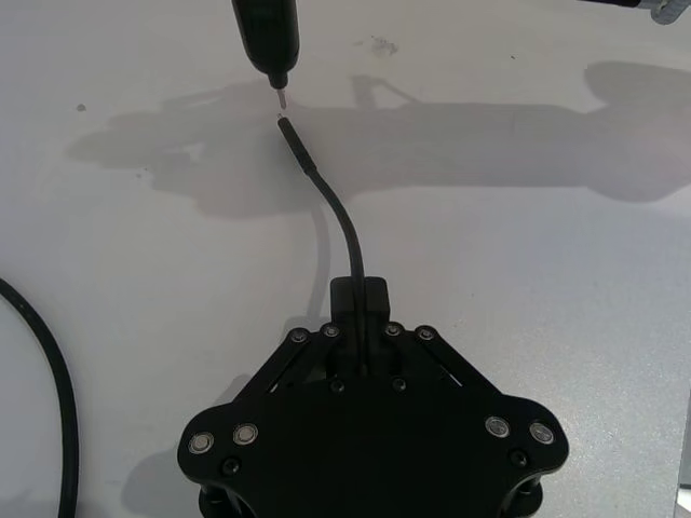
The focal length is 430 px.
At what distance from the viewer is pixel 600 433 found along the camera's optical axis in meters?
0.19

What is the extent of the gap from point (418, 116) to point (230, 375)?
0.629 ft

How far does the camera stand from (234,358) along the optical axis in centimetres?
18.0

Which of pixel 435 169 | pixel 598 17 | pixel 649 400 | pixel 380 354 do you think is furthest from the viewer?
pixel 598 17

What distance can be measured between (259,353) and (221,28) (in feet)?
0.77

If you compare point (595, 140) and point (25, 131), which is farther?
point (595, 140)

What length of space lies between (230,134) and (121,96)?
0.07m

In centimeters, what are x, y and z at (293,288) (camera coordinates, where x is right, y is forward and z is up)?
(-2.4, 20.0, -1.3)

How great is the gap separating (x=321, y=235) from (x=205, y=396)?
0.306ft

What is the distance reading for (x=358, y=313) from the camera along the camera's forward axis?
0.16 meters

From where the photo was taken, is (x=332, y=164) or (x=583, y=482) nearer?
(x=583, y=482)

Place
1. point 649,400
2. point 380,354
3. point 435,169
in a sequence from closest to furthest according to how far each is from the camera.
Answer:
point 380,354
point 649,400
point 435,169

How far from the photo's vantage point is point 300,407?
0.11 metres

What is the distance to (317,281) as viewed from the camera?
0.20 m

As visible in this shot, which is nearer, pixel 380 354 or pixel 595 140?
pixel 380 354

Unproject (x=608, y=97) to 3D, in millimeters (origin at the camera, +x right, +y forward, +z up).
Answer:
(189, 301, 117)

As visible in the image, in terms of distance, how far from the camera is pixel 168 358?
0.586 feet

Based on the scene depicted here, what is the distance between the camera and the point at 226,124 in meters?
0.25

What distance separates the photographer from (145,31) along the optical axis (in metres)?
0.28

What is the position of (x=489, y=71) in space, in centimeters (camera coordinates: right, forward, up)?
(10.2, 29.7, 13.3)

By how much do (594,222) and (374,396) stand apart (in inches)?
7.86

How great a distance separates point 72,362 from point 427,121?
0.23 metres

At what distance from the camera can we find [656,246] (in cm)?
24.4
